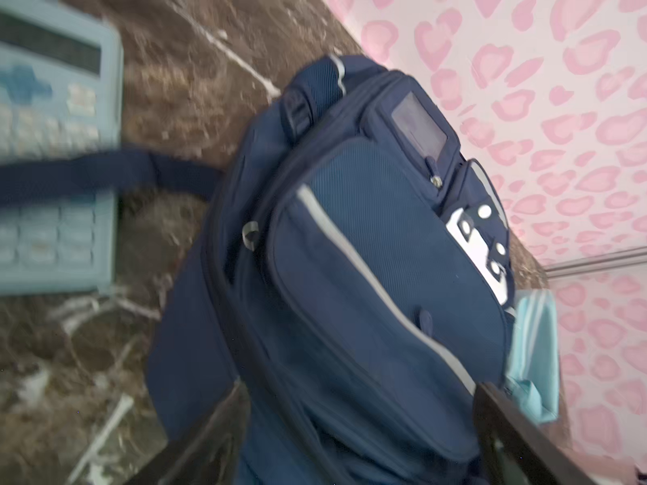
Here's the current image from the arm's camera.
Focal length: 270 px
**Question:** fingertips—the bag near 342,295 distance?
**Answer:** 7.8 centimetres.

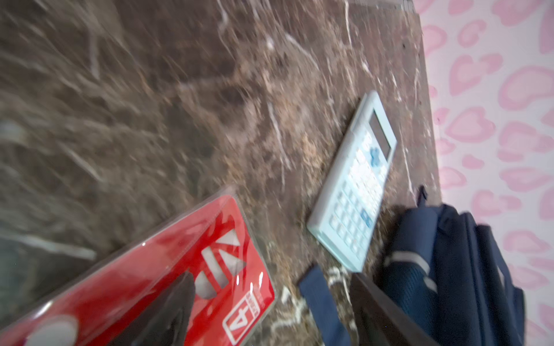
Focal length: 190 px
**Question:** fingertips—the pale blue calculator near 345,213 distance?
**Answer:** 9.9 centimetres.

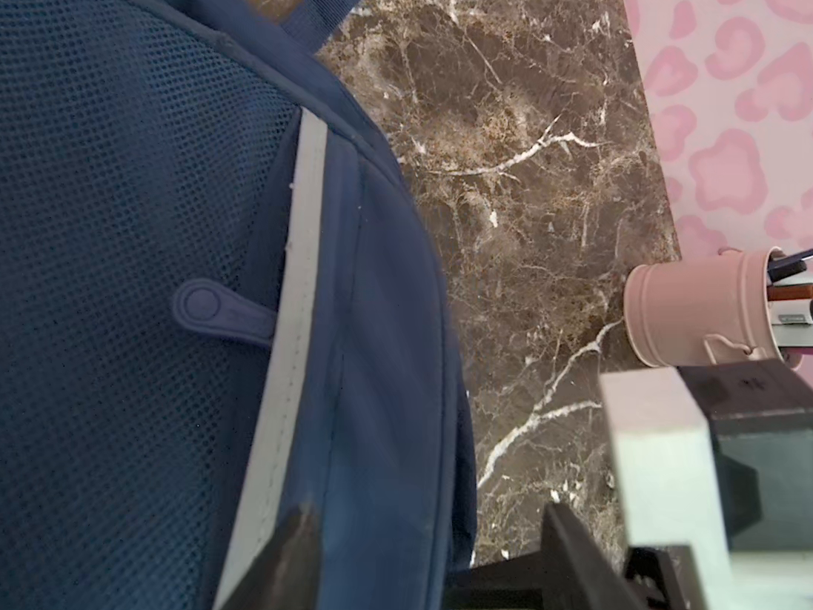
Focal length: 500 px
**Question:** fingertips—the bag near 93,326 distance?
**Answer:** 8.7 centimetres.

